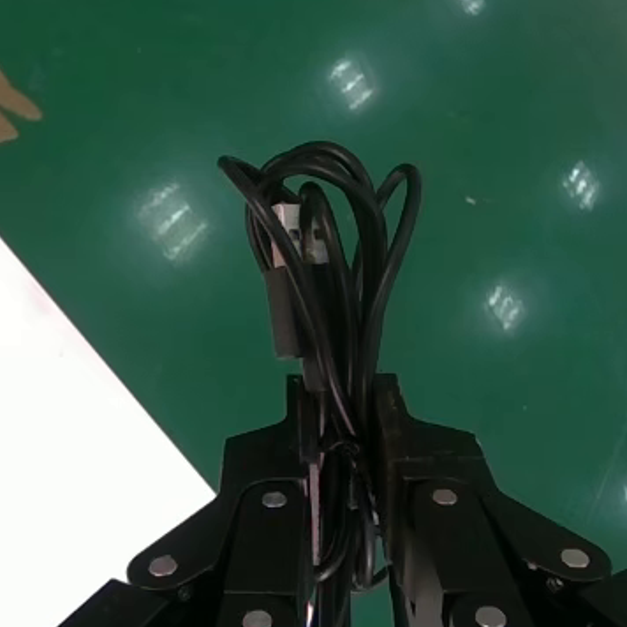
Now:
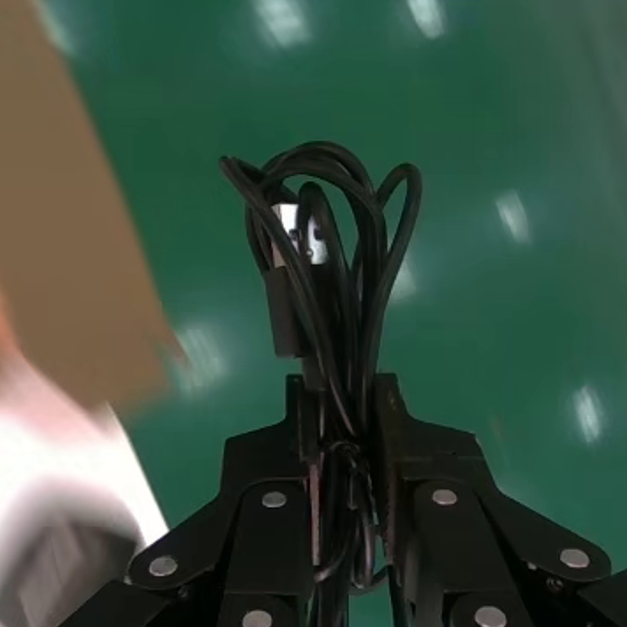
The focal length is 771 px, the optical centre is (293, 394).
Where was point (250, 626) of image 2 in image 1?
on the gripper
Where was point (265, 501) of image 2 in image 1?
on the gripper
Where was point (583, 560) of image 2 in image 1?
on the gripper
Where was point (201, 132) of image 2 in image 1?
out of view
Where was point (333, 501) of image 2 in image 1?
on the gripper
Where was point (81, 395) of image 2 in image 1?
out of view
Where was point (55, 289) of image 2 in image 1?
out of view
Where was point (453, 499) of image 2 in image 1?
on the gripper
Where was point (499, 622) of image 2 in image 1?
on the gripper
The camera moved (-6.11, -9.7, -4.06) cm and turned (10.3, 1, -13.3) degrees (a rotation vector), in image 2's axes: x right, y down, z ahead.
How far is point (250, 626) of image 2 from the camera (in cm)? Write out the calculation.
Match in image 1: it moves with the camera, so can't triangulate
Estimated depth ≈ 8.9 cm
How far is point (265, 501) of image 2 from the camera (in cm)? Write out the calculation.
Match in image 1: it moves with the camera, so can't triangulate
Estimated depth ≈ 11.6 cm
